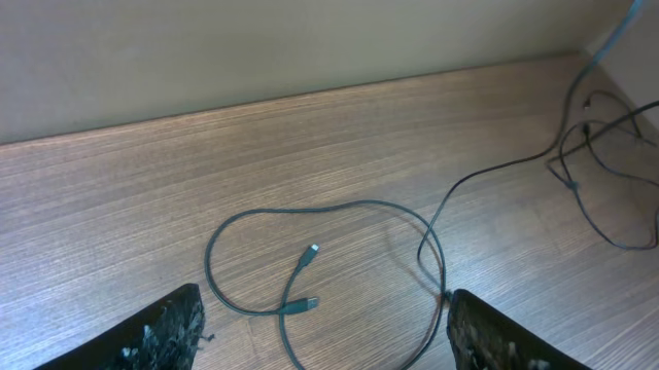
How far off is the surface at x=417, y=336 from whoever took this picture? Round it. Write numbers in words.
Forty-one centimetres.
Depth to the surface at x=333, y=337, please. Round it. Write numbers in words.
Thirty-eight centimetres.
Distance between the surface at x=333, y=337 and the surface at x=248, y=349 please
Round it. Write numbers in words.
Nine centimetres.
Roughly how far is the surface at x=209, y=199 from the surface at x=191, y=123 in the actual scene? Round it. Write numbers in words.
Twelve centimetres.
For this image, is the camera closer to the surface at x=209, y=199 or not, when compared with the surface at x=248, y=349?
No.
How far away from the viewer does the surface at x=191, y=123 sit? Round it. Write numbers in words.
Forty-five centimetres.
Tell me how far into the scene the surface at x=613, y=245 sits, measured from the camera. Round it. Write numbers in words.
Fifty-six centimetres.
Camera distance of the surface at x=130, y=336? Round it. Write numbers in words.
Six centimetres.
